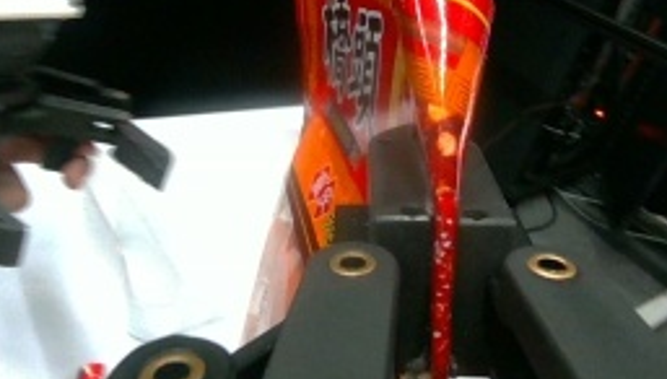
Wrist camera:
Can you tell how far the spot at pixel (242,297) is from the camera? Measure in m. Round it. 0.50 m.
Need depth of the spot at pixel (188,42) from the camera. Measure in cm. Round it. 148 cm.
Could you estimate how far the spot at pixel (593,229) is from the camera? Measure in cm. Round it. 198 cm.
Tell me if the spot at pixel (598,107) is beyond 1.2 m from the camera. Yes.
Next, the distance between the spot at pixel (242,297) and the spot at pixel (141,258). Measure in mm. 94 mm.
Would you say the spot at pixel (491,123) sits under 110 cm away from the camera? No.
